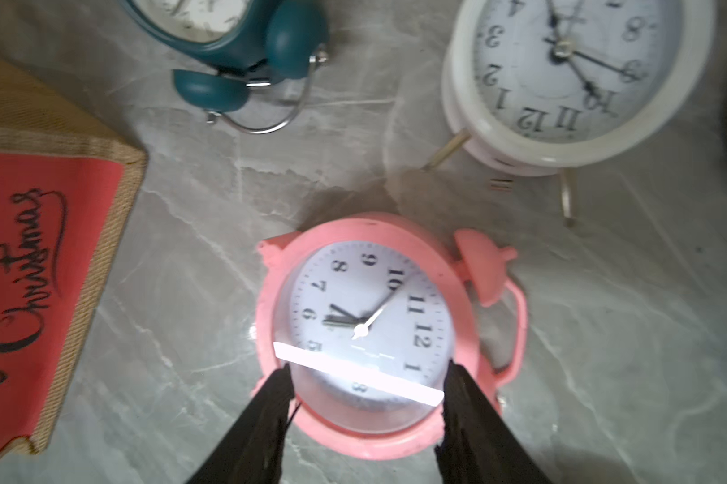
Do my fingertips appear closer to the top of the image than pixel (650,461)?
yes

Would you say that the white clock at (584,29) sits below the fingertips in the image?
no

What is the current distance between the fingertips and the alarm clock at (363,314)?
roughly 4.9 cm

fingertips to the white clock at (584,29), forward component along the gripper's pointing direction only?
roughly 6.8 cm

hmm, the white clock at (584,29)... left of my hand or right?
right

